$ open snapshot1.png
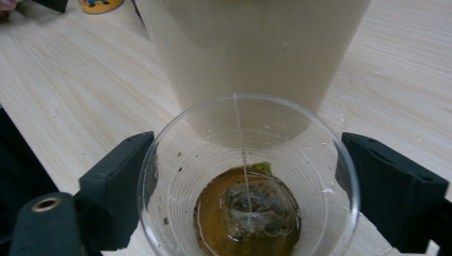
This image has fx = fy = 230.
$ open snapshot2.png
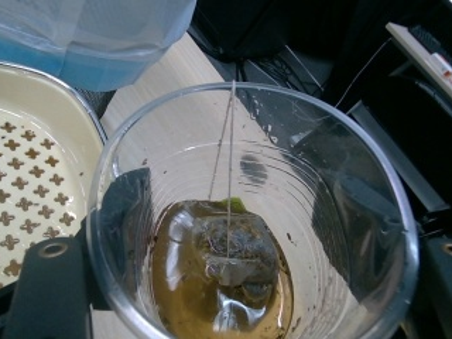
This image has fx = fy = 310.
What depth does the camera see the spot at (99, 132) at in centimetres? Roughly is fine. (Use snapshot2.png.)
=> About 17 cm.
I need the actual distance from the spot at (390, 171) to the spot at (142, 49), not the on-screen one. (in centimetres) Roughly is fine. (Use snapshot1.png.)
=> approx 28 cm
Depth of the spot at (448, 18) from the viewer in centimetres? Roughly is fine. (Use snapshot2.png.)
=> About 145 cm from the camera.
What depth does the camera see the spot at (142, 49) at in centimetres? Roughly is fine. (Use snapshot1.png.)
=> 28 cm, roughly.
